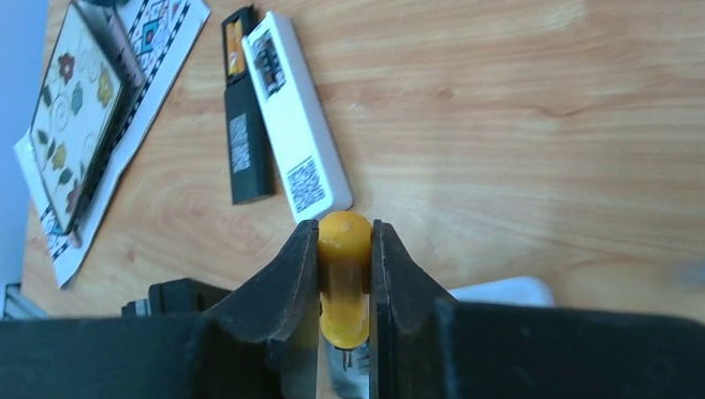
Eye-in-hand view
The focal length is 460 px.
Of the two, the point at <393, 141> and the screwdriver seen at <346, 278>, which one is farther back? Return JSON.
Answer:
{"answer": "point at <393, 141>"}
How far back from the lens is the point at <643, 25>? (Unit: metres) Return JSON.
Answer:
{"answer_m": 0.188}
Is the point at <445, 77> less than 0.4 m from the camera? Return JSON.
Answer:
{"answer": true}
Nearer to camera: the point at <496, 168>, or the point at <204, 101>? Return JSON.
Answer:
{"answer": "point at <496, 168>"}
What distance is the point at <113, 123> from the camera at? (Unit: metres) Return JSON.
Answer:
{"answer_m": 0.495}
Depth to the point at <215, 103>, please. (Unit: metres) Return JSON.
Answer:
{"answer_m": 0.383}
Tell me how far it is between the screwdriver seen at <346, 278> and the point at <445, 77>. (Unit: metres) Return JSON.
Answer:
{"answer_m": 0.156}
In the actual world, the point at <643, 25> is how far from the point at <113, 123>? (Unit: metres) Return JSON.
Answer:
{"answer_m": 0.491}
